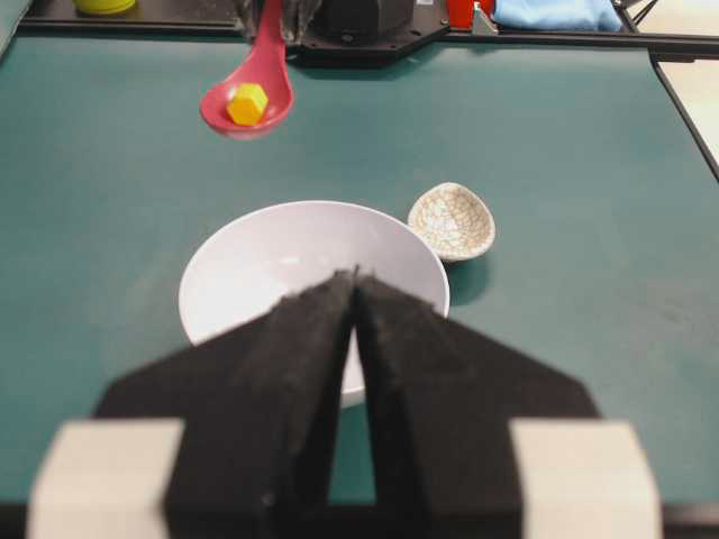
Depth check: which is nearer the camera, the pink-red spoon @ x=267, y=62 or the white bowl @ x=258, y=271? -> the pink-red spoon
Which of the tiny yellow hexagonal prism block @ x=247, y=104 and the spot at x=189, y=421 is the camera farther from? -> the tiny yellow hexagonal prism block @ x=247, y=104
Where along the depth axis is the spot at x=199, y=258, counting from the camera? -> 0.447m
